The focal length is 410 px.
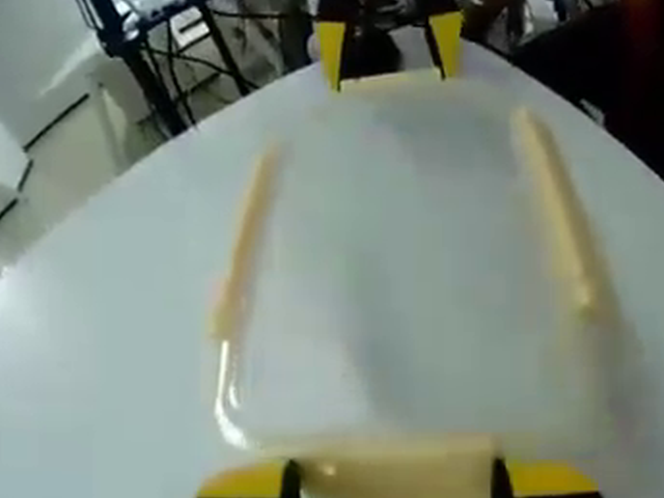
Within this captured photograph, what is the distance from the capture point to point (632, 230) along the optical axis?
221mm

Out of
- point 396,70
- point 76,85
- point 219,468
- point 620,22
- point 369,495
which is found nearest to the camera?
point 369,495

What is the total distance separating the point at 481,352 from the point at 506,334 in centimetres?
1.4

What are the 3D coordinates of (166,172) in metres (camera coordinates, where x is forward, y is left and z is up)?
(0.449, 0.197, 0.091)

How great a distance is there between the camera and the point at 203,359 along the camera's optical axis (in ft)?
0.917

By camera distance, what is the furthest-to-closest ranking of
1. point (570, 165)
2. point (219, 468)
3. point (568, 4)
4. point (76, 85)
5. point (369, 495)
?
point (76, 85) > point (568, 4) > point (570, 165) > point (219, 468) > point (369, 495)

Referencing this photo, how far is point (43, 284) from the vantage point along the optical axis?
1.424 feet

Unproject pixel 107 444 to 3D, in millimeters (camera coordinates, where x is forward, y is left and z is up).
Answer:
(265, 189, -152)

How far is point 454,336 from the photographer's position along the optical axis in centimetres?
17.9

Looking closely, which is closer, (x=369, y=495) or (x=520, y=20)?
(x=369, y=495)

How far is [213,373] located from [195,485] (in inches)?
3.17

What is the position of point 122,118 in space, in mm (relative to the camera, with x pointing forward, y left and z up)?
(2608, 1567, 961)

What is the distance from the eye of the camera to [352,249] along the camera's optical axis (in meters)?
0.215

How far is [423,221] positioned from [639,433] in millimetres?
170

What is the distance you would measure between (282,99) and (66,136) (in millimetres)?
3924

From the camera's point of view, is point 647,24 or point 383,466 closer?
point 383,466

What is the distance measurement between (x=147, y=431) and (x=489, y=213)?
27.7 cm

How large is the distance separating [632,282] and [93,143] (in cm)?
337.4

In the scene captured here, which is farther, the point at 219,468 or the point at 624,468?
the point at 219,468

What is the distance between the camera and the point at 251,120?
17.55 inches

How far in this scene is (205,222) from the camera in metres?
0.366

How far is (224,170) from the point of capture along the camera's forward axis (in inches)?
15.93

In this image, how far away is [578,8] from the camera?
72.4 cm
